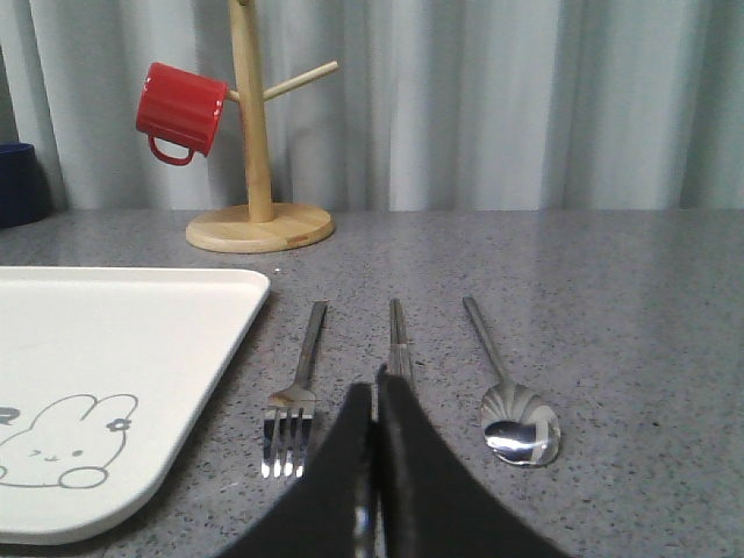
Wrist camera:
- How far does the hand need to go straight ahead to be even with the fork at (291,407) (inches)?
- Around 5.2 in
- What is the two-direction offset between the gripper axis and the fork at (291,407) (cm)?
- Left: 4.1 cm, down: 8.8 cm
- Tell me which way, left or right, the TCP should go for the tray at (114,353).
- Left
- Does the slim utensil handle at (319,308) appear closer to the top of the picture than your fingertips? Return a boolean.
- True
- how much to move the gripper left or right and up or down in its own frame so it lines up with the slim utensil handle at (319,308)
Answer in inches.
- Left: 1.6 in, down: 4.0 in
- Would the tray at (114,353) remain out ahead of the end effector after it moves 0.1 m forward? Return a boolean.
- True
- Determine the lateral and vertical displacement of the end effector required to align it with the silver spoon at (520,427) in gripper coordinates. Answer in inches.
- Right: 2.6 in, down: 3.7 in
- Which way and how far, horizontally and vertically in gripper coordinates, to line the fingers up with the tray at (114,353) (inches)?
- Left: 6.3 in, down: 4.1 in
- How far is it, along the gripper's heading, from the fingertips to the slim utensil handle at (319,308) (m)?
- Around 0.276 m
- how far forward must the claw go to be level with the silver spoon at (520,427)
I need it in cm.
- Around 12.8 cm
